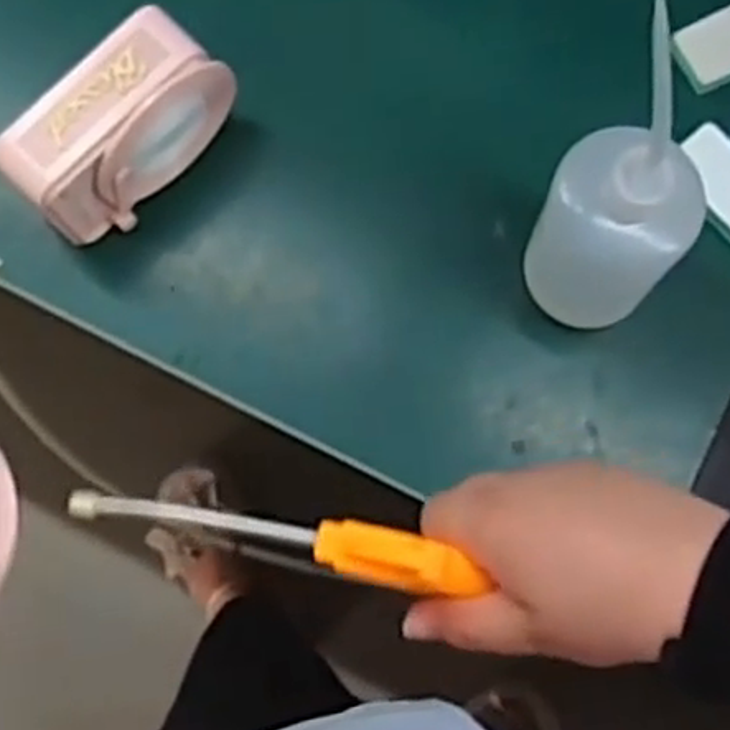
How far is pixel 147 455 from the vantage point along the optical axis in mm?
1354

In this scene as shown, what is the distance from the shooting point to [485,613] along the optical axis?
1.403 ft

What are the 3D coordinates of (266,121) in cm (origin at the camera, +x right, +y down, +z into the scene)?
(-6.6, -16.5, 74.6)

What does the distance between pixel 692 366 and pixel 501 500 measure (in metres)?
0.275

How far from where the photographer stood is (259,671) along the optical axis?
119.9 centimetres

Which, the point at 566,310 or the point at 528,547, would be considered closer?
the point at 528,547

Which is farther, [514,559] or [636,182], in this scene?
[636,182]

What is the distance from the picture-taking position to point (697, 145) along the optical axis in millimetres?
669

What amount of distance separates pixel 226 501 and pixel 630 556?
99.8 centimetres

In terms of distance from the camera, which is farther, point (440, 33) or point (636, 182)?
point (440, 33)

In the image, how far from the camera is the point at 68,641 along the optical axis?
1.343 metres

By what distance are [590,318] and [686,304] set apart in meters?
0.061

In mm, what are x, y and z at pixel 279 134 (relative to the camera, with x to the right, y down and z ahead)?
(-57, -156, 746)

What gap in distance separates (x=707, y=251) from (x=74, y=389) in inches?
34.39

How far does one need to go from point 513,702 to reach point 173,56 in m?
0.911

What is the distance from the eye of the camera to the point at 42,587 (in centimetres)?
133.5

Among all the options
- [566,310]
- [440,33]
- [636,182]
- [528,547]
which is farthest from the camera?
[440,33]

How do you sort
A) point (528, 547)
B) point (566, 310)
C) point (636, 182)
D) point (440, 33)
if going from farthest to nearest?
point (440, 33) > point (566, 310) > point (636, 182) > point (528, 547)

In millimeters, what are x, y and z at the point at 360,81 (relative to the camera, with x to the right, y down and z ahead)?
(-3, -189, 735)

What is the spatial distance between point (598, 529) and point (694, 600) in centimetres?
4.1

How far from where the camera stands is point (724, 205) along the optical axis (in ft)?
2.190

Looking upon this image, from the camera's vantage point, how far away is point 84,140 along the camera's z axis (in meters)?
0.598

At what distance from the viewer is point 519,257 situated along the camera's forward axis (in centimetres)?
67.2
